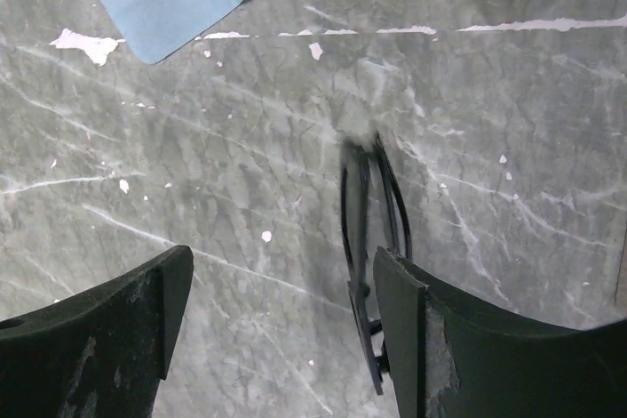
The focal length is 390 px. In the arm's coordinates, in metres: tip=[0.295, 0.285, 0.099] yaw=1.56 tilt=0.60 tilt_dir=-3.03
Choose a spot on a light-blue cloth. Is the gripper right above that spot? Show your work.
Light-blue cloth: at (158, 21)
Going straight down, the gripper lands at: (301, 200)
Offset right in the image ≈ -0.079 m
Offset up in the image ≈ 0.101 m
Image right, in the arm's axes = (cos(yaw), sin(yaw)) = (cos(1.56), sin(1.56)) = (0.011, 1.000)
Image up, in the arm's axes = (-sin(yaw), cos(yaw)) = (-1.000, 0.011)
Move = offset right × image right + offset up × image up = -0.079 × (0.011, 1.000) + 0.101 × (-1.000, 0.011) = (-0.102, -0.078) m
New position = tip + move = (0.295, 0.285) + (-0.102, -0.078) = (0.193, 0.207) m
Distance to move = √((-0.102)² + (-0.078)²) = 0.128 m
Lined up (within 0.02 m)? 0.128 ≥ 0.02, so no
